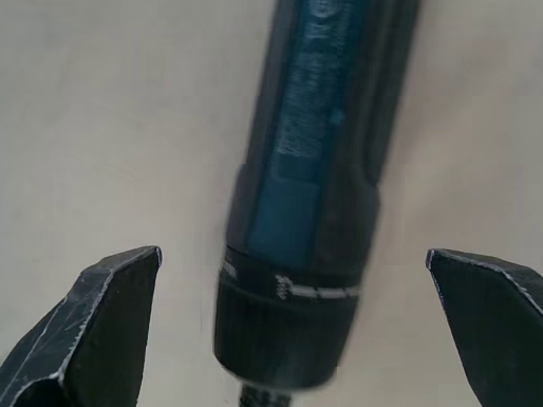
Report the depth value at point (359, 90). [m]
0.092 m

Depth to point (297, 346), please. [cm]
10.0 cm

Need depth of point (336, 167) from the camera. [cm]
9.3 cm

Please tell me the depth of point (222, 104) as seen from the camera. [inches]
4.9 in

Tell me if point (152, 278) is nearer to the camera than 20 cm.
Yes

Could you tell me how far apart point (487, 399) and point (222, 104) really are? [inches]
3.9 in

